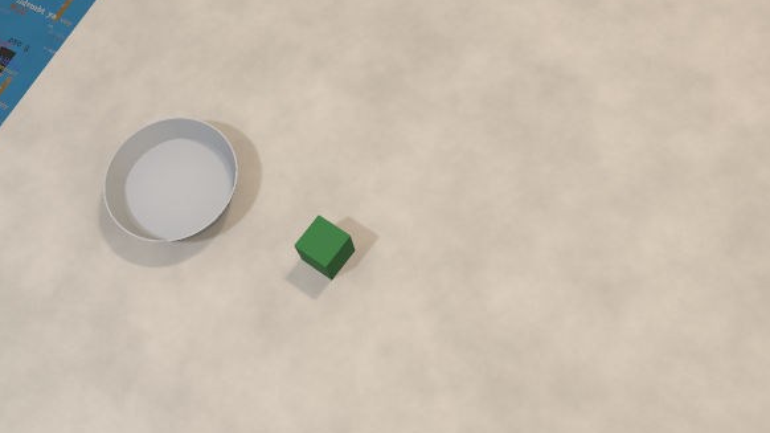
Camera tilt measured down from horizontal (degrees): 66
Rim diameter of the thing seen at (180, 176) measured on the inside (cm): 11.7
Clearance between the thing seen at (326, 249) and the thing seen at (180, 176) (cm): 7.4
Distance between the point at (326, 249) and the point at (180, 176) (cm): 16.5
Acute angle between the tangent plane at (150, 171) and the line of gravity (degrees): 90
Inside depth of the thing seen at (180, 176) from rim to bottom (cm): 2.0
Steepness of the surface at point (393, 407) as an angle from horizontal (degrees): 0
